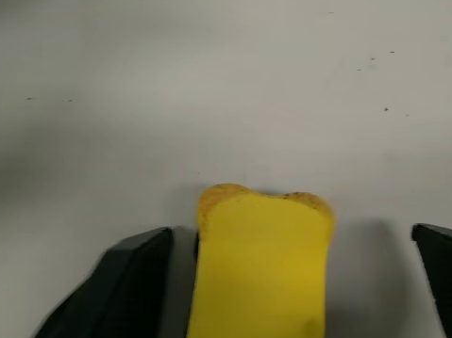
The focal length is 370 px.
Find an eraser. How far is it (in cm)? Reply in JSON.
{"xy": [257, 312], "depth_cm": 8.4}
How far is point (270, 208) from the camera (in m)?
0.095
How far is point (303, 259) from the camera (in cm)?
9.2
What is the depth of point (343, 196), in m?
0.114
